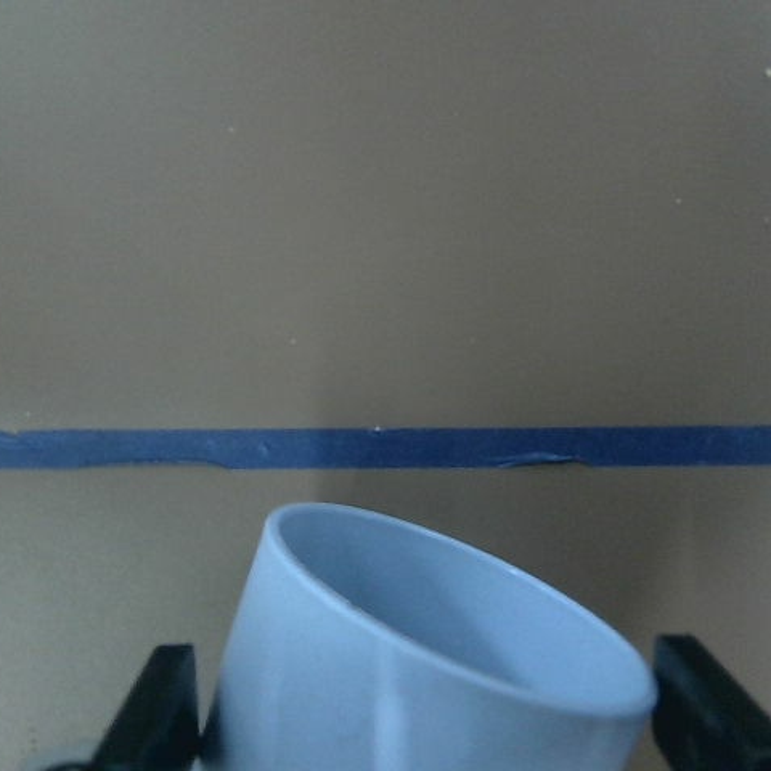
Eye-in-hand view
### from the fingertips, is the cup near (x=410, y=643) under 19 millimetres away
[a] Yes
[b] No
b

